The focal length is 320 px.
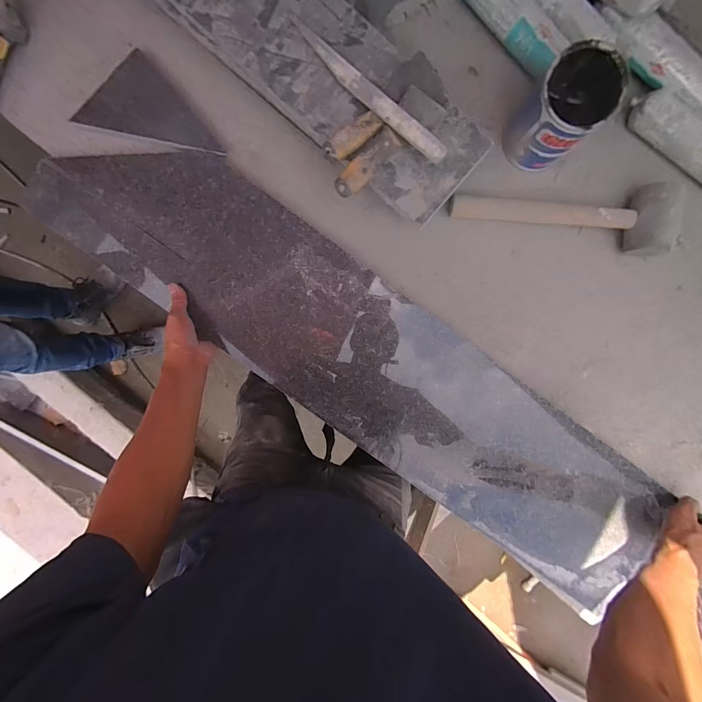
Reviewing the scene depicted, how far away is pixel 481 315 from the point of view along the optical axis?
1.837 ft

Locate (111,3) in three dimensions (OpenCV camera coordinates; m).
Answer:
(-0.367, -0.531, 0.496)

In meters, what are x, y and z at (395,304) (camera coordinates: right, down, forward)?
(0.073, -0.077, 0.539)

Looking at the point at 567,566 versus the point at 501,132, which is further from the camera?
the point at 567,566

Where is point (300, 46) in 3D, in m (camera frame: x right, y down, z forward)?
(-0.069, -0.415, 0.442)

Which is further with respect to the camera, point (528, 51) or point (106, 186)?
point (106, 186)

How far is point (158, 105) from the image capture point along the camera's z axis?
1.731 ft

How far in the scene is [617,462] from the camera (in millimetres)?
558

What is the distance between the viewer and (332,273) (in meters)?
0.539

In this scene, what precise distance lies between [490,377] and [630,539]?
0.395 m

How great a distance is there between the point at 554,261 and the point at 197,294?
601mm

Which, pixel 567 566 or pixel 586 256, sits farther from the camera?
pixel 567 566

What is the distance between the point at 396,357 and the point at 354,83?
394 millimetres

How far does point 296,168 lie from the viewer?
533 mm

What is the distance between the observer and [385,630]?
22.1 centimetres

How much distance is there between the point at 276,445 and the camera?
24.24 inches

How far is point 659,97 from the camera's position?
47.3 centimetres

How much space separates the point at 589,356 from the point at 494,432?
208 millimetres

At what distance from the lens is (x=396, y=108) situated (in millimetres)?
426

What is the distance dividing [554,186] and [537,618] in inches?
70.36

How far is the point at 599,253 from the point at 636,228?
0.054 meters
